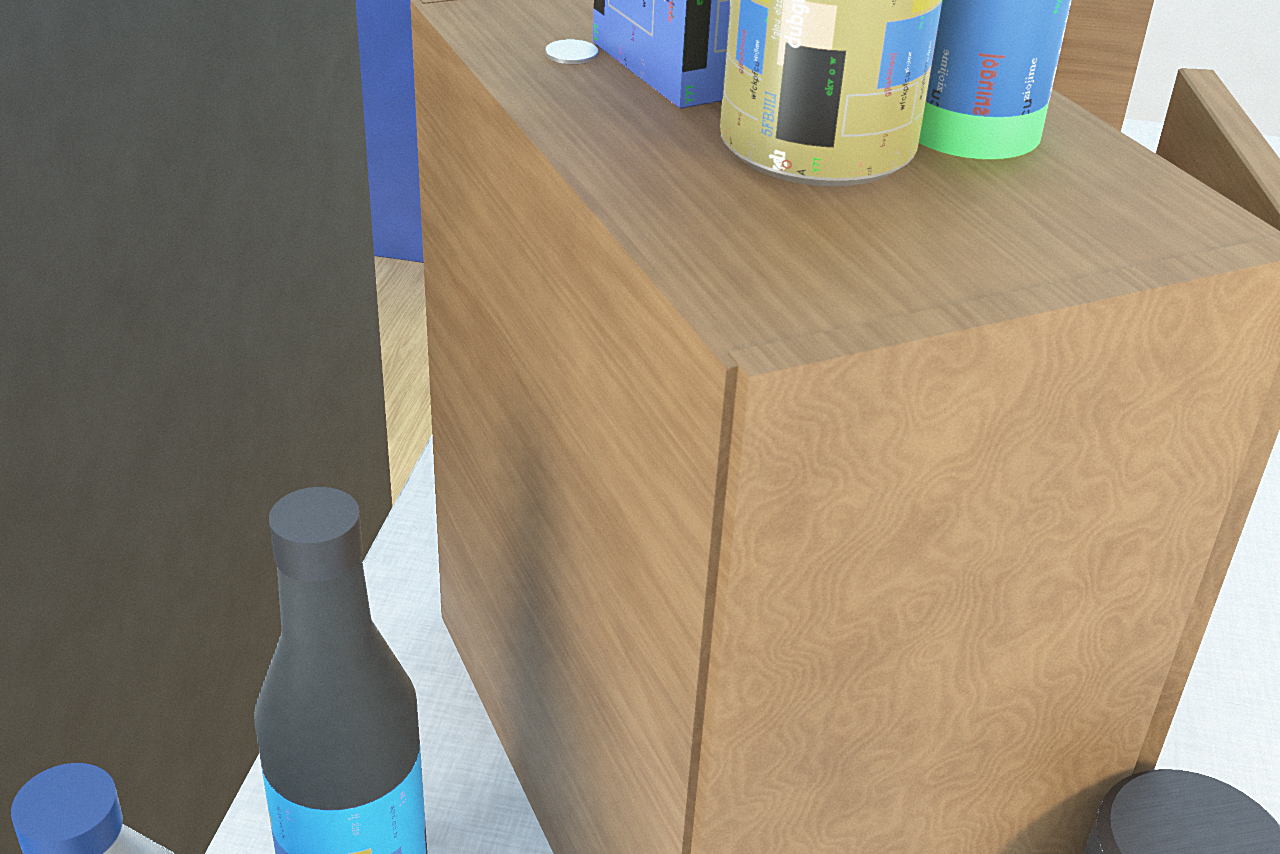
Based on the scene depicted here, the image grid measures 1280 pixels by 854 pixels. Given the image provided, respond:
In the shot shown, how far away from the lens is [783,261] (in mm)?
430

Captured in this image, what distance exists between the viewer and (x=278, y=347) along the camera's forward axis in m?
1.402

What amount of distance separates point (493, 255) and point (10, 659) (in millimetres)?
635

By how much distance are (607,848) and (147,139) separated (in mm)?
729

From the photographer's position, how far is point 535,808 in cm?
68.1

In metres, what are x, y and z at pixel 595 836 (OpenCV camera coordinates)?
(-0.018, 0.166, 0.595)

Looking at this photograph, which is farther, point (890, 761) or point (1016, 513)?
point (890, 761)

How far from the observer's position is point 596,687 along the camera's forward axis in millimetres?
550

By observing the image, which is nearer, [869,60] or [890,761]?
[869,60]

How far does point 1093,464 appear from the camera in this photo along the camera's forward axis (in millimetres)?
461

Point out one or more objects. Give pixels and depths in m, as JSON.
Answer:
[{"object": "coin", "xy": [571, 52], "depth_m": 0.547}]

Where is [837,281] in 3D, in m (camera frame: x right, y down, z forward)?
(0.057, -0.042, 0.422)

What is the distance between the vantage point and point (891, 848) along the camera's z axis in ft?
1.777

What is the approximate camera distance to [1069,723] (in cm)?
54.4

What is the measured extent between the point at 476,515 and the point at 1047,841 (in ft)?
0.922

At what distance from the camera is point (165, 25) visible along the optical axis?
3.590ft

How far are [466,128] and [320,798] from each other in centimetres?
25.5

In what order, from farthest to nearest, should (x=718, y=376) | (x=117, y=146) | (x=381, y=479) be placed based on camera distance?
(x=381, y=479) → (x=117, y=146) → (x=718, y=376)
